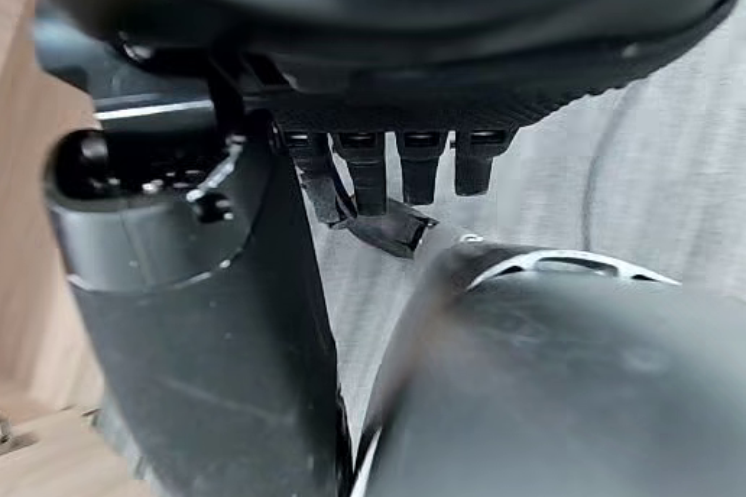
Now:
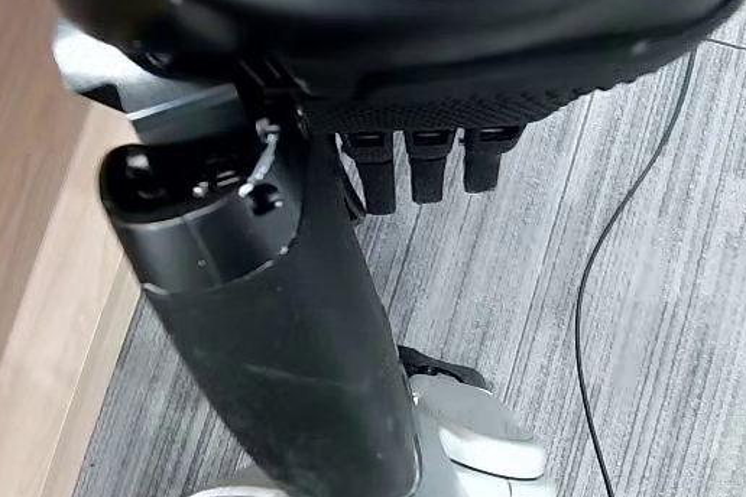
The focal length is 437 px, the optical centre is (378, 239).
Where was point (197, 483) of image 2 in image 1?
hidden
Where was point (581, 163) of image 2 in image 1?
hidden
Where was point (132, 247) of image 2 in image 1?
on the gripper
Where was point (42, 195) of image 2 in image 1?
hidden
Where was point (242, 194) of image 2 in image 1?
moved
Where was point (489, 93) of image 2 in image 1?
on the gripper
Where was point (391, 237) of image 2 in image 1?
hidden
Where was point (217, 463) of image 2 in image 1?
hidden
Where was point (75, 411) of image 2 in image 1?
hidden
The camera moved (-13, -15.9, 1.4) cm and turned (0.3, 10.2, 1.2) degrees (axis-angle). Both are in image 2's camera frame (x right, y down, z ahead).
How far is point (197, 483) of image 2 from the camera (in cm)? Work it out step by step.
Match in image 1: hidden, so can't triangulate
Depth by eye ≈ 58.8 cm
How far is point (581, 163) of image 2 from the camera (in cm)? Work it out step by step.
Match in image 1: hidden, so can't triangulate
Depth by eye ≈ 60.0 cm
